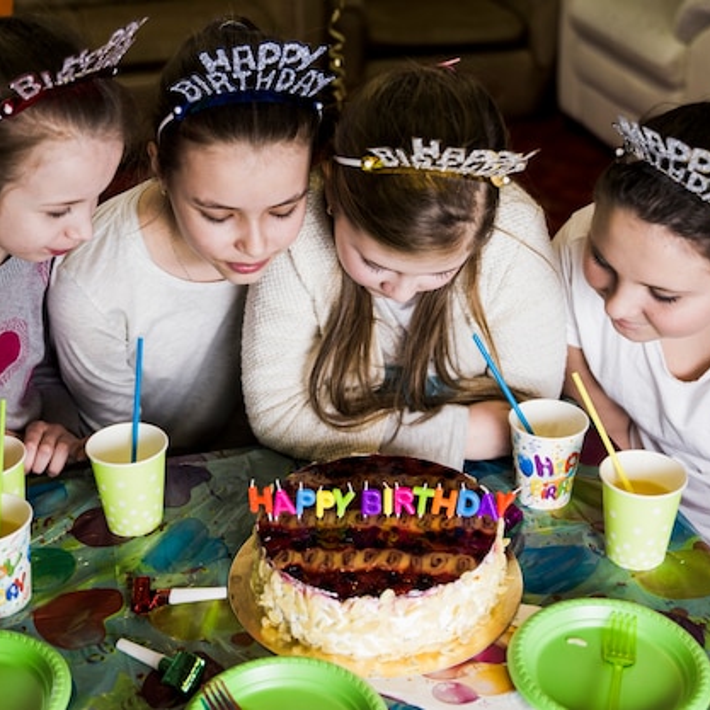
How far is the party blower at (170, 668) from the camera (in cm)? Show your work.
Opposite edges: (120, 638), (199, 687)
Real size ~ 9.8 cm
Size in pixels = sqrt((199 - 120)**2 + (687 - 638)**2) = 93 px
Focal length ~ 1160 px
Distance = focal length * real size / size in pixels = 1160 * 9.8 / 93 = 122.2 cm
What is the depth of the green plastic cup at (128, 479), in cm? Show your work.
Opposite edges: (126, 422), (126, 537)
Real size ~ 14.5 cm
Size in pixels = 537 - 422 = 115 px
Distance = focal length * real size / size in pixels = 1160 * 14.5 / 115 = 146.3 cm
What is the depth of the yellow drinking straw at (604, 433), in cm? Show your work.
Opposite edges: (572, 373), (630, 492)
Real size ~ 16.5 cm
Size in pixels = sqrt((630 - 572)**2 + (492 - 373)**2) = 132 px
Distance = focal length * real size / size in pixels = 1160 * 16.5 / 132 = 145.0 cm
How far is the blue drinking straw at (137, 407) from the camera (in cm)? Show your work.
Opposite edges: (140, 336), (134, 462)
Real size ~ 16.6 cm
Size in pixels = sqrt((140 - 134)**2 + (462 - 336)**2) = 126 px
Distance = focal length * real size / size in pixels = 1160 * 16.6 / 126 = 152.8 cm
